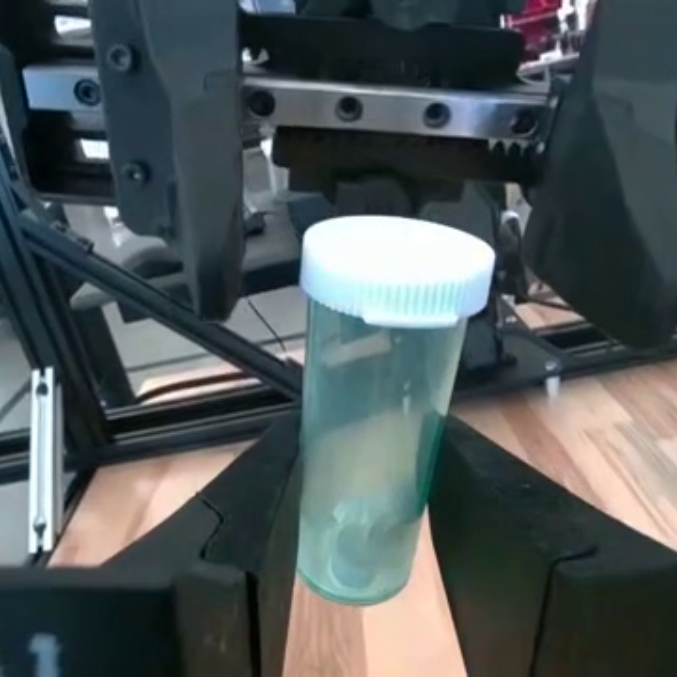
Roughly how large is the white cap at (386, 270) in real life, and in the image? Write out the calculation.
Actual size ~ 2.6 cm
Edge pixels: (301, 266), (491, 277)
Size in the image = sqrt((491 - 301)**2 + (277 - 266)**2) = 190 px
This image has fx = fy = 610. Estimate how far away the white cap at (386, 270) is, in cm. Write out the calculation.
Distance = focal length * actual size / size in the image = 610 * 2.6 / 190 = 8.3 cm
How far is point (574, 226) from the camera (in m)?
0.128
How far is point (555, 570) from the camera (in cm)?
6.1
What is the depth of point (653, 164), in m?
0.108
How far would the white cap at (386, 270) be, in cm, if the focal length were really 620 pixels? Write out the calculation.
Distance = focal length * actual size / size in the image = 620 * 2.6 / 190 = 8.5 cm
